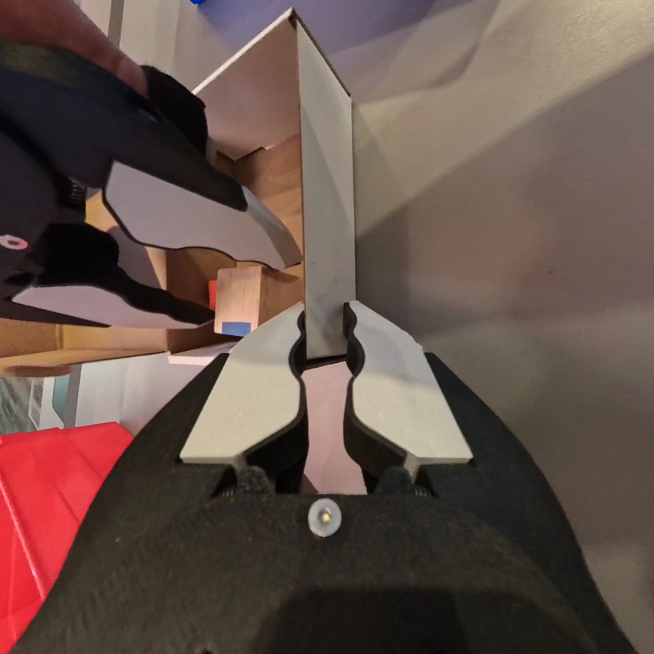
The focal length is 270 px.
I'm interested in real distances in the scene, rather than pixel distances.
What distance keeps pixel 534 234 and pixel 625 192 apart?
0.028m

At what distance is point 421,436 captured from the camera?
0.219 ft

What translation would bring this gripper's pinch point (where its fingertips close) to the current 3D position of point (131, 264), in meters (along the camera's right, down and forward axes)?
(-0.106, -0.023, 0.006)

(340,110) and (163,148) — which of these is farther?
(340,110)

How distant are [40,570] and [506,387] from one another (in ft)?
0.841

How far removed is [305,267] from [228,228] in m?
0.033

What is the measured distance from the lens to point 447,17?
13.5 centimetres

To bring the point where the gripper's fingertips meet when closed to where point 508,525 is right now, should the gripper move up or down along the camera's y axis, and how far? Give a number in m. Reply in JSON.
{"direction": "down", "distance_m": 0.048}

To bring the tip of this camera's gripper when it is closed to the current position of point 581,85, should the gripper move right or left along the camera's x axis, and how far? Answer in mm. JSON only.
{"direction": "right", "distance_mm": 99}

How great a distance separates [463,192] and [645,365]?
3.79 inches

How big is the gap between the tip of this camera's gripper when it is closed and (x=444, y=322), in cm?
5.8

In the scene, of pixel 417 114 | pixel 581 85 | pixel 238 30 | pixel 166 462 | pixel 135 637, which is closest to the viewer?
pixel 135 637

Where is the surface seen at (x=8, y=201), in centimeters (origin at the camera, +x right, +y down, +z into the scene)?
(-8.4, -3.3, 7.2)

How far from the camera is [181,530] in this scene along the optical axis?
0.047 m

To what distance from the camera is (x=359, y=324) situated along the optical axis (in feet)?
0.354

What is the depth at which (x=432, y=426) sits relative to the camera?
0.069 metres

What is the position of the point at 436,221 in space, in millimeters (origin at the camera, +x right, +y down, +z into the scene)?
(54, -52, 136)

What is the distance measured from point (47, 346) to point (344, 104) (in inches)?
10.18

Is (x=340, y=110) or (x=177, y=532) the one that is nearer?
(x=177, y=532)

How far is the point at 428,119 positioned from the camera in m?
0.139

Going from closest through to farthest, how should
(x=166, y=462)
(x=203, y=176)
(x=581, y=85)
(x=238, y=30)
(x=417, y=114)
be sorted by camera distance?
1. (x=166, y=462)
2. (x=203, y=176)
3. (x=581, y=85)
4. (x=417, y=114)
5. (x=238, y=30)

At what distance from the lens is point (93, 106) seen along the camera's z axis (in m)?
0.064

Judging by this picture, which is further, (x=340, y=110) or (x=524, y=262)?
(x=340, y=110)

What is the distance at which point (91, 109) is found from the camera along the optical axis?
2.53 inches

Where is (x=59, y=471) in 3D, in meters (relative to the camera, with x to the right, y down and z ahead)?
(-0.220, 0.119, 0.226)

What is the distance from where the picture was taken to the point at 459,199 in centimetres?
13.1

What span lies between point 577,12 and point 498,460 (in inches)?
6.75
